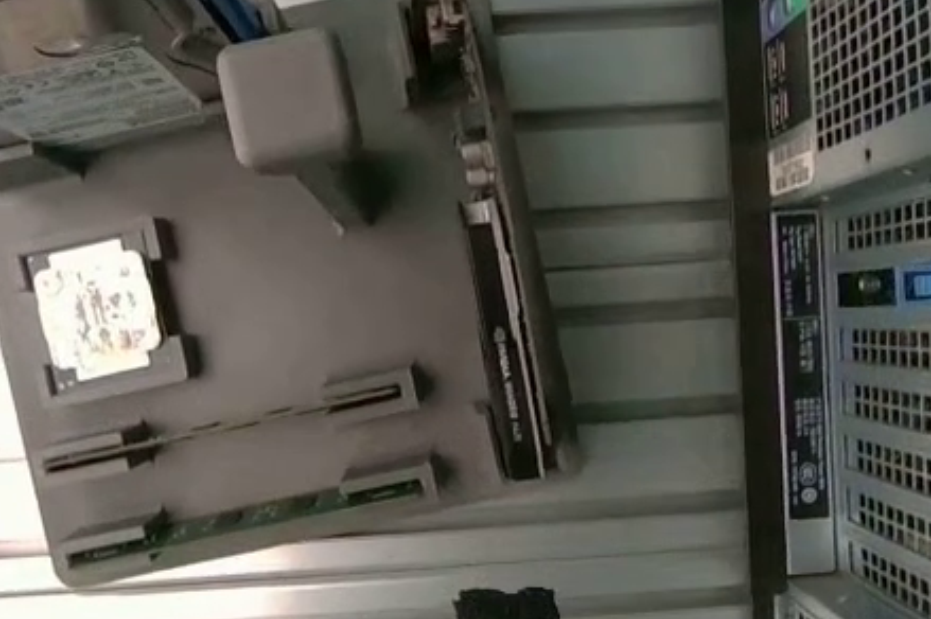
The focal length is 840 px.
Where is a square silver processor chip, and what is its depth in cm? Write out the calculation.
Pixel: (92, 291)
Endpoints: (83, 247), (111, 373)
Size in the image = √((111 − 83)² + (373 − 247)²) = 129 px
Real size ≈ 4.9 cm
Depth = focal length × real size ÷ size in the image = 840 × 4.9 ÷ 129 = 31.9 cm
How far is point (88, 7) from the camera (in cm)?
20.1
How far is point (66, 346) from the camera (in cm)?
31.6
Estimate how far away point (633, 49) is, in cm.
33.5
